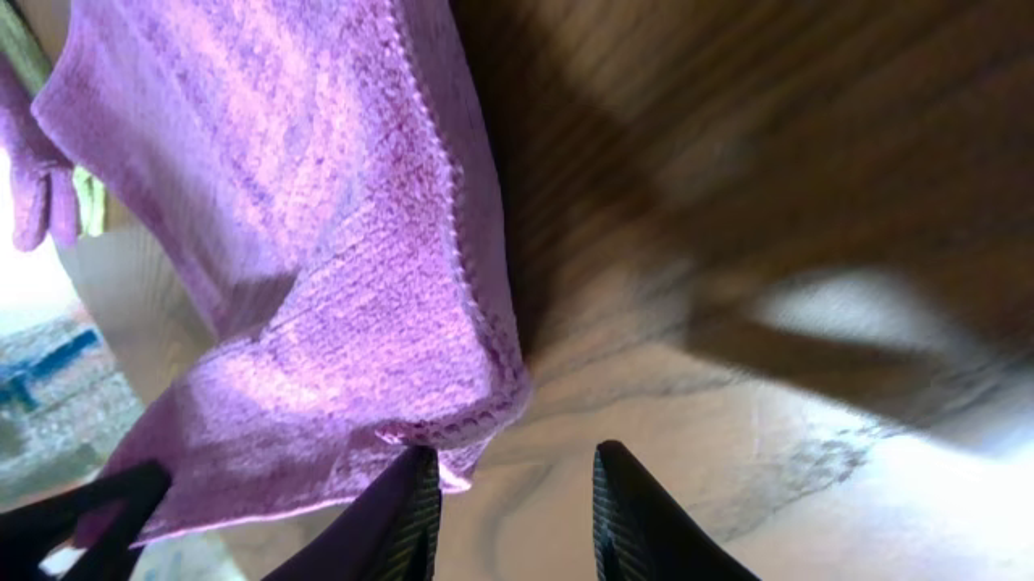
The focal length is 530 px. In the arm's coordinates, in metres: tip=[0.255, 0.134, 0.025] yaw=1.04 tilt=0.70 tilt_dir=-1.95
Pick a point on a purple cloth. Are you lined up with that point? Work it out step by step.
Purple cloth: pixel (270, 120)
Going straight down, the gripper lands at: (619, 376)
Error right in the picture ≈ -0.138 m
Error up in the picture ≈ 0.038 m
Picture right, in the arm's axes = (cos(yaw), sin(yaw)) = (cos(1.04), sin(1.04)) = (0.506, 0.862)
Picture up, in the arm's axes = (-sin(yaw), cos(yaw)) = (-0.862, 0.506)
Move = error right × picture right + error up × picture up = -0.138 × (0.506, 0.862) + 0.038 × (-0.862, 0.506) = (-0.103, -0.100) m
New position = tip + move = (0.255, 0.134) + (-0.103, -0.100) = (0.152, 0.034) m
Distance to move = √((-0.103)² + (-0.100)²) = 0.144 m
Lined up (within 0.02 m)? 0.144 ≥ 0.02, so no
